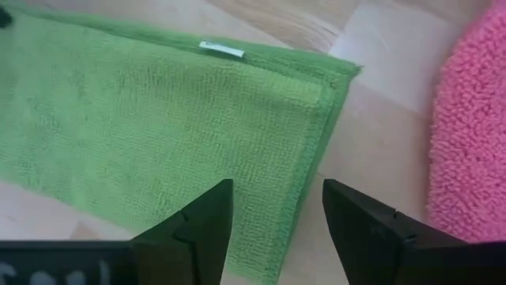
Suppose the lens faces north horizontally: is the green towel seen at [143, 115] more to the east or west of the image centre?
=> west
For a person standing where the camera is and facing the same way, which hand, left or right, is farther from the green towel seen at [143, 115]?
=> right
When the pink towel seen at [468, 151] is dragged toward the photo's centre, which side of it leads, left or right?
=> left
